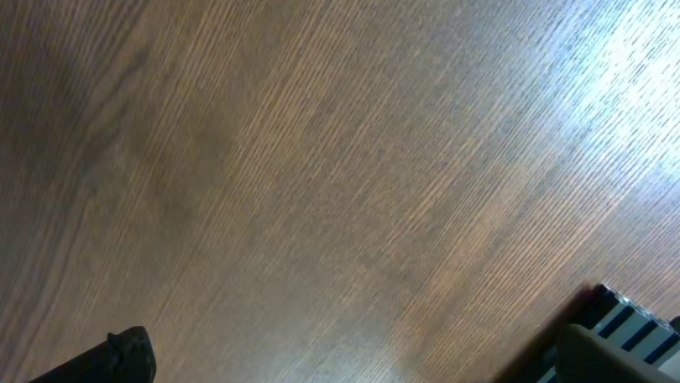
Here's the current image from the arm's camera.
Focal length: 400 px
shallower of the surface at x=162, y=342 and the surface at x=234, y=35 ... The surface at x=234, y=35.
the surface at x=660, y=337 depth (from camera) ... 10.1 inches.
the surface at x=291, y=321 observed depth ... 11.3 inches.
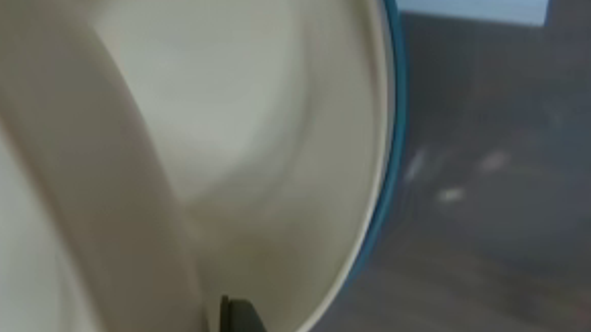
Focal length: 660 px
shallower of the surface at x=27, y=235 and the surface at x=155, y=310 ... The surface at x=155, y=310.
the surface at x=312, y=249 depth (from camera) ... 8.6 inches.
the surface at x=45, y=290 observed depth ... 4.8 inches.
